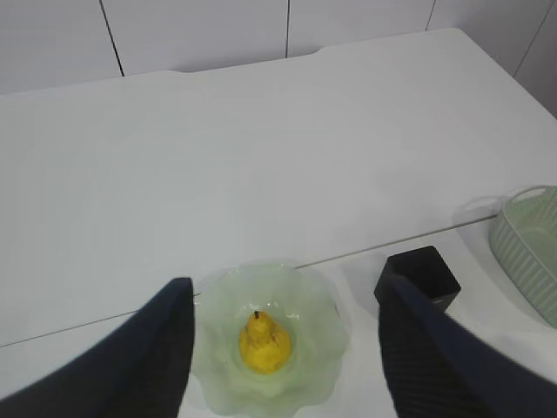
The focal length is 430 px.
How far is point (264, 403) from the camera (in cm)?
56.8
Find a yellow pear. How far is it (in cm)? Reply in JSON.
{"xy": [265, 347], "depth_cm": 55.5}
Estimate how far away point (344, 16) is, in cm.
106.8
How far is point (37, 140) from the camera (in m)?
0.88
